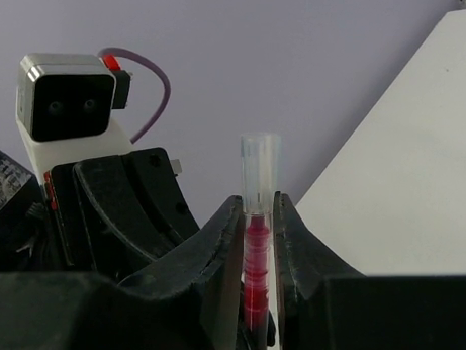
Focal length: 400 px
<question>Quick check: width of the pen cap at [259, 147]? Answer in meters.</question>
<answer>0.013 m</answer>
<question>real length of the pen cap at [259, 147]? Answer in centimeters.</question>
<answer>3.0 cm</answer>
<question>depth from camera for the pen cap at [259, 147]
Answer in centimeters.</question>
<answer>14.4 cm</answer>
